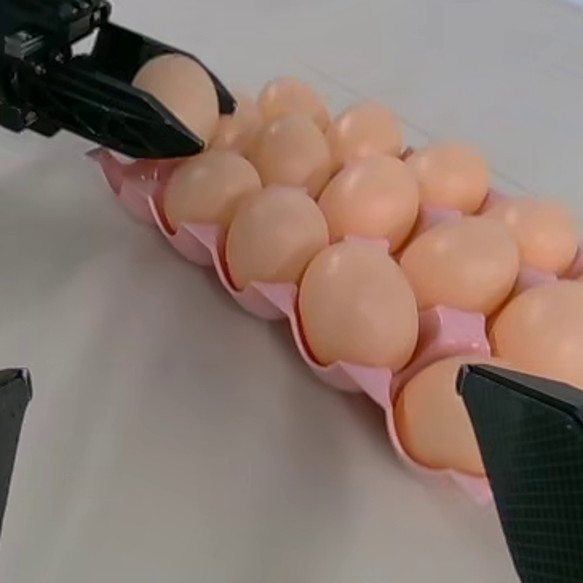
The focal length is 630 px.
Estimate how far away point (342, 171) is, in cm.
26.0
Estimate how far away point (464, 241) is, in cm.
22.4
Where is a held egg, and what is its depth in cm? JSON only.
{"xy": [178, 91], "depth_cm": 26.1}
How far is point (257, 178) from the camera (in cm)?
26.2
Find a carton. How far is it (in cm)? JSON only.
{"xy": [257, 299], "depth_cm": 24.1}
